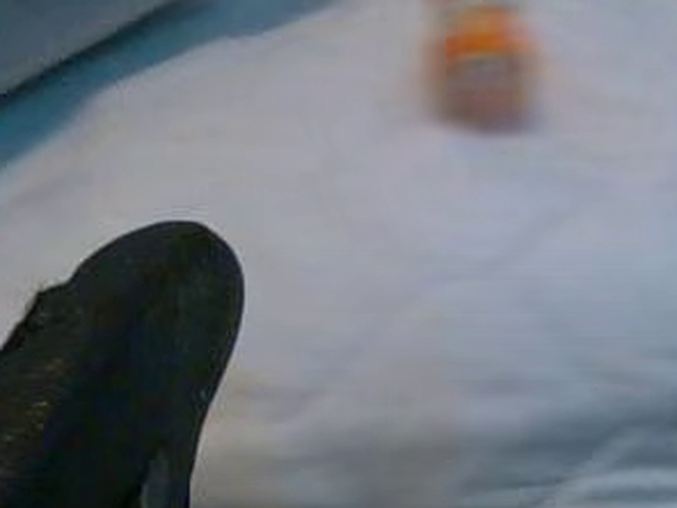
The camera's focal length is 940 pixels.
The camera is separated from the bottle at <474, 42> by 47.9 centimeters.
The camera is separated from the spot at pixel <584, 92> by 52.1 centimeters.
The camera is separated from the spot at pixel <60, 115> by 53.1 centimeters.
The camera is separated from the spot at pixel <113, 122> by 52.3 centimeters.
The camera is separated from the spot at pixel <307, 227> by 45.3 centimeters.
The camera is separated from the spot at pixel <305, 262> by 43.9 centimeters.
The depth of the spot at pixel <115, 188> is 48.2 centimeters.
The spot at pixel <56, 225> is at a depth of 46.4 centimeters.
